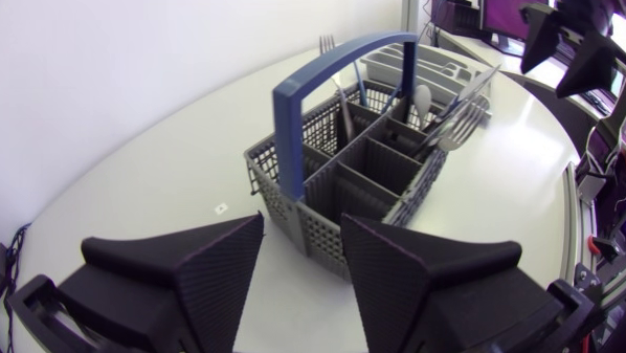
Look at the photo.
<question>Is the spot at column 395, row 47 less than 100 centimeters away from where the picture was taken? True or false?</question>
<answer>True</answer>
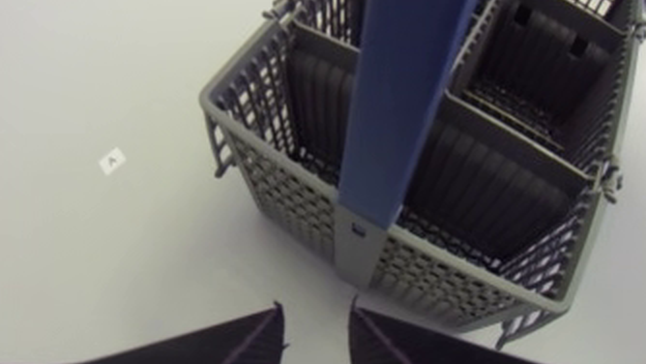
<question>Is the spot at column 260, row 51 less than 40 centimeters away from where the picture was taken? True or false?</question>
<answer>True</answer>
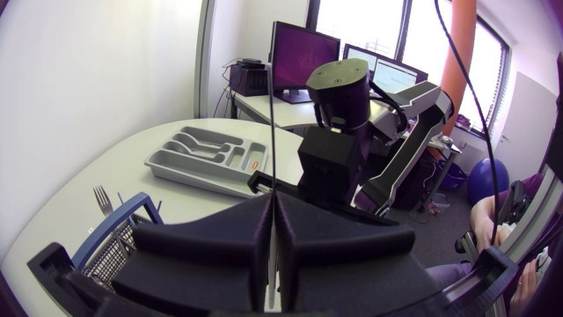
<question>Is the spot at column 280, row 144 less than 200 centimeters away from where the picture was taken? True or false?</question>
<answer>True</answer>
